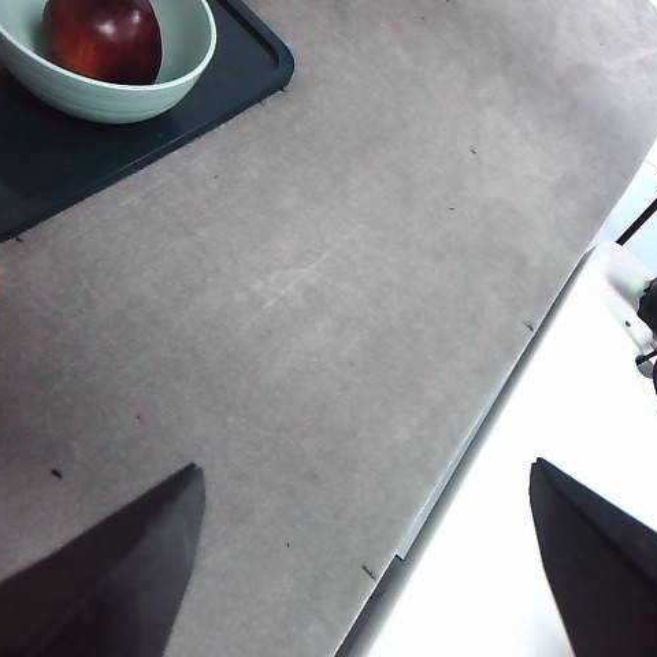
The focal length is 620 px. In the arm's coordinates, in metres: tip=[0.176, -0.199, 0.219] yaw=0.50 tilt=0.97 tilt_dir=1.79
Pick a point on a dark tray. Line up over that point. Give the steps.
Dark tray: pixel (7, 158)
Where the gripper would land: (201, 614)
Gap right in the picture ≈ -0.135 m
Gap up in the picture ≈ 0.213 m
Picture right, in the arm's axes = (cos(yaw), sin(yaw)) = (cos(0.50), sin(0.50)) = (0.878, 0.479)
Picture up, in the arm's axes = (-sin(yaw), cos(yaw)) = (-0.479, 0.878)
Move = gap right · picture right + gap up · picture up = -0.135 · (0.878, 0.479) + 0.213 · (-0.479, 0.878) = (-0.221, 0.122) m
Target = tip + move = (0.176, -0.199) + (-0.221, 0.122) = (-0.045, -0.077) m
Length of the move = √((-0.221)² + 0.122²) = 0.252 m
Lined up already (within 0.02 m)? 0.252 ≥ 0.02, so no
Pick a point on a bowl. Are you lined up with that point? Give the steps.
Bowl: pixel (25, 51)
Where the gripper would land: (201, 614)
Gap right in the picture ≈ -0.130 m
Gap up in the picture ≈ 0.235 m
Picture right, in the arm's axes = (cos(yaw), sin(yaw)) = (cos(0.50), sin(0.50)) = (0.878, 0.479)
Picture up, in the arm's axes = (-sin(yaw), cos(yaw)) = (-0.479, 0.878)
Move = gap right · picture right + gap up · picture up = -0.130 · (0.878, 0.479) + 0.235 · (-0.479, 0.878) = (-0.227, 0.144) m
Target = tip + move = (0.176, -0.199) + (-0.227, 0.144) = (-0.051, -0.055) m
Length of the move = √((-0.227)² + 0.144²) = 0.269 m
Lined up (within 0.02 m)? 0.269 ≥ 0.02, so no
